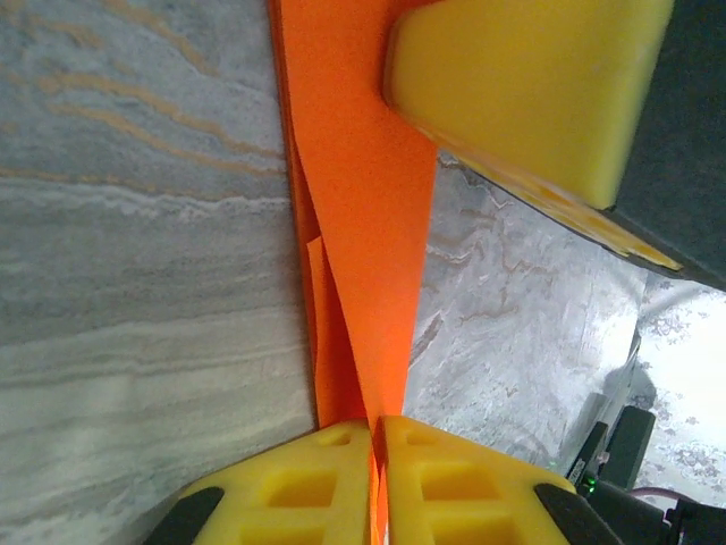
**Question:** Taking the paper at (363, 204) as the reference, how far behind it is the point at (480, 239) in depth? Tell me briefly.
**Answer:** It's 4.6 centimeters deeper.

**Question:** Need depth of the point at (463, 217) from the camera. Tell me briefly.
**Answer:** Roughly 11.5 centimeters.

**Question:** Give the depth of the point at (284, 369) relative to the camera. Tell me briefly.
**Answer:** The point at (284, 369) sits about 7.6 centimeters away.

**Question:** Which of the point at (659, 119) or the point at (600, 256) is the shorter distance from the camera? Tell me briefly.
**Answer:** The point at (659, 119), by the look of it.

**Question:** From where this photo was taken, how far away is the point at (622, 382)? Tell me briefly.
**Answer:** 52.8 centimeters from the camera.

